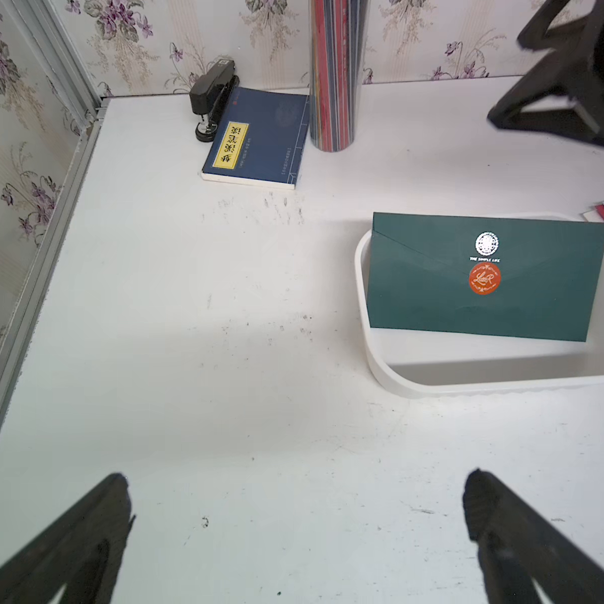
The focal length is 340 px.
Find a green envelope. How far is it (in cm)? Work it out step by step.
Pixel: (462, 273)
Opposite edges: (370, 267), (597, 282)
Apparent size = √((597 − 370)² + (282 − 267)²) = 227 px
Real size ≈ 20.6 cm
Distance = focal length × real size ÷ apparent size = 340 × 20.6 ÷ 227 = 30.9 cm
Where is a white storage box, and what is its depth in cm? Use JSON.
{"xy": [422, 363], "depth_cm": 33.5}
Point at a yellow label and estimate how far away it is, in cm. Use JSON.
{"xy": [231, 145], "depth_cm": 47.8}
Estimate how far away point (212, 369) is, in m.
0.339
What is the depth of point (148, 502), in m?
0.287
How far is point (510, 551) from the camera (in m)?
0.078
